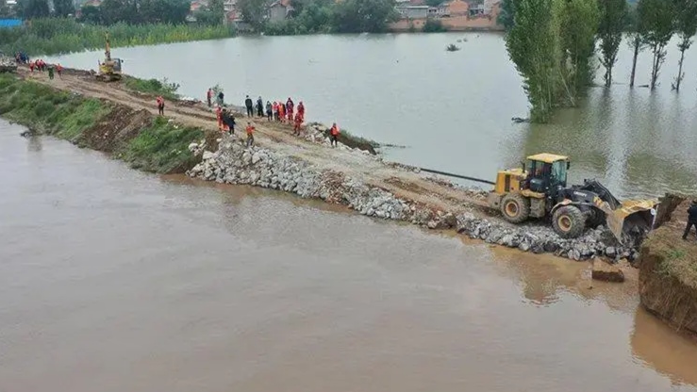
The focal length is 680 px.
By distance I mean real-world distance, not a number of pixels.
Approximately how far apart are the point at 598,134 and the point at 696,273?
22.4m

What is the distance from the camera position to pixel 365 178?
2296 cm

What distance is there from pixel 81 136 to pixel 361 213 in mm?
18144

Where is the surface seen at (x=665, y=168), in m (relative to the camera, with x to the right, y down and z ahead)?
(12.81, -1.12, 27.24)

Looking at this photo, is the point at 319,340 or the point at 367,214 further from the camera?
the point at 367,214

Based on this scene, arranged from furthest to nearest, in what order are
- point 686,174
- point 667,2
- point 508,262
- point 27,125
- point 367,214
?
point 667,2
point 27,125
point 686,174
point 367,214
point 508,262

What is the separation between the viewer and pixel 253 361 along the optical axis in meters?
13.0

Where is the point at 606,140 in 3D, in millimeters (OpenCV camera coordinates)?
(12500, -2668, 32713)

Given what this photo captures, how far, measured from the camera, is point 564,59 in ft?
139

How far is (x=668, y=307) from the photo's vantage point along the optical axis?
536 inches

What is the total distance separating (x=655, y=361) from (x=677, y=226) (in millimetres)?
4529

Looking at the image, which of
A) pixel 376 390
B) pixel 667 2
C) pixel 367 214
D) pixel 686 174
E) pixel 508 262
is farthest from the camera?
pixel 667 2

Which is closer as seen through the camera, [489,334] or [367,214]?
[489,334]

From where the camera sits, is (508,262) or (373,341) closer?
(373,341)

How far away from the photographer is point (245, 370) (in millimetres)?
12728

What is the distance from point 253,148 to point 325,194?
16.0 ft

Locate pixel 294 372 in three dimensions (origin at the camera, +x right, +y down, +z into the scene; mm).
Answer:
(-989, 3261, 12596)

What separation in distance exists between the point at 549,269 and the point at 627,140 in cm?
1864

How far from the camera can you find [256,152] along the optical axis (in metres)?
25.8

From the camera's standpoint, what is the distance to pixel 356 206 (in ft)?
71.1

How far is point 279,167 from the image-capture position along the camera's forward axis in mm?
24814

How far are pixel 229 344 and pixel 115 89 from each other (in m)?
30.4

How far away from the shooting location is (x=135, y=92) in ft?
129
